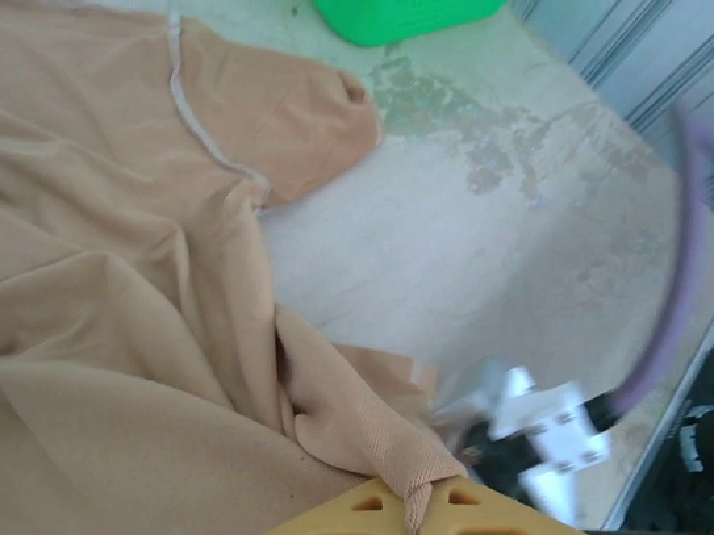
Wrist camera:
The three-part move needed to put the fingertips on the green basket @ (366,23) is 0.038 metres left, 0.101 metres up and 0.397 metres forward.
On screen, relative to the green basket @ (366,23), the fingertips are lower.
